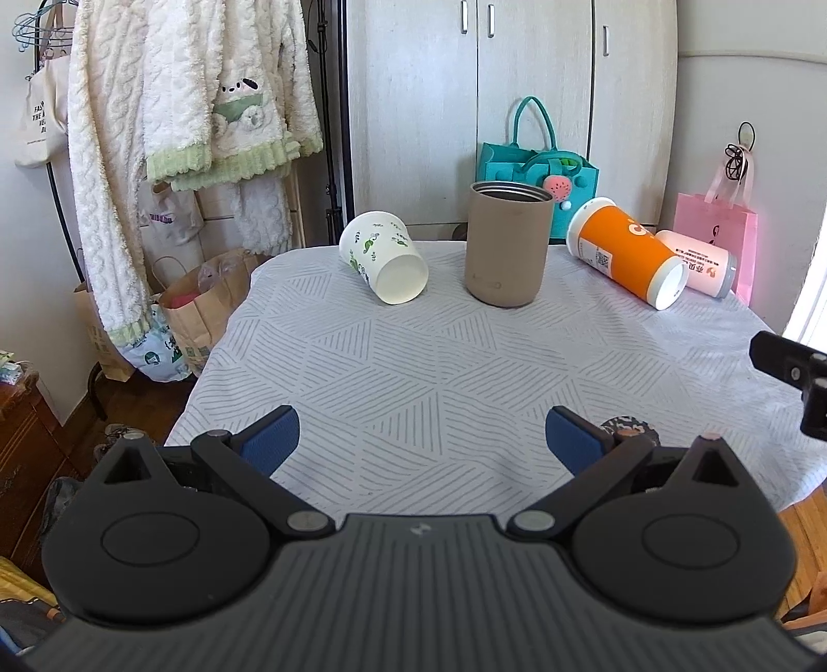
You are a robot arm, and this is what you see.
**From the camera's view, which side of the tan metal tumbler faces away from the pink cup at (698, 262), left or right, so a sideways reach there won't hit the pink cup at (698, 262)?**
Left.

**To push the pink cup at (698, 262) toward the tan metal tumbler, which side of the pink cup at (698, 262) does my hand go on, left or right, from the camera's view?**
Right.

